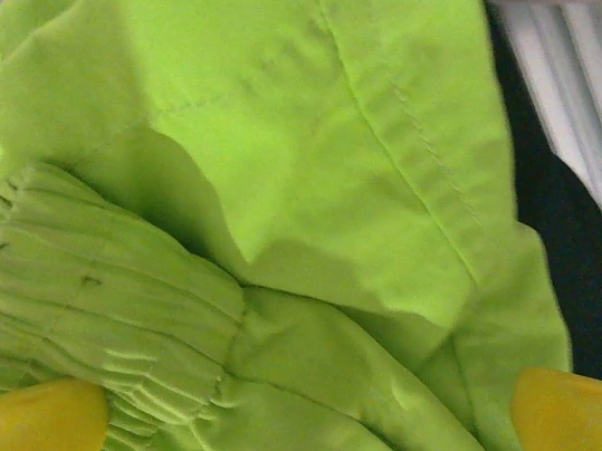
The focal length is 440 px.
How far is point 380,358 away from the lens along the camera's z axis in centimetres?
10.7

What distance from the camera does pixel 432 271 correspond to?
0.344ft

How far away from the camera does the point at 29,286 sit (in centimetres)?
8.6

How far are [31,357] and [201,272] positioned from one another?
0.123ft

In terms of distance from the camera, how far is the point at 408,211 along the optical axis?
102mm

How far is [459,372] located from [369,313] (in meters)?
0.030

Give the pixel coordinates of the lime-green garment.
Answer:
(314, 126)

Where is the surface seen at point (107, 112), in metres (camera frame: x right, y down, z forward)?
(-0.044, -0.026, 0.098)

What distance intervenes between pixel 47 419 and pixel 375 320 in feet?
0.241

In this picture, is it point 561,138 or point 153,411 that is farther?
point 561,138

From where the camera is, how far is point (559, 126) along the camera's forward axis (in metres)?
0.173

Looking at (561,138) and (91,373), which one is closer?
(91,373)

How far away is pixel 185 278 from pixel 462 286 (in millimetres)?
66

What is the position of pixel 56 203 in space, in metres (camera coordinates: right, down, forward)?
(-0.051, -0.005, 0.091)

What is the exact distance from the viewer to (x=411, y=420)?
104 mm

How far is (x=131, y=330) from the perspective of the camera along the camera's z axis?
0.090m

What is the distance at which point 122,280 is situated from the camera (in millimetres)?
92
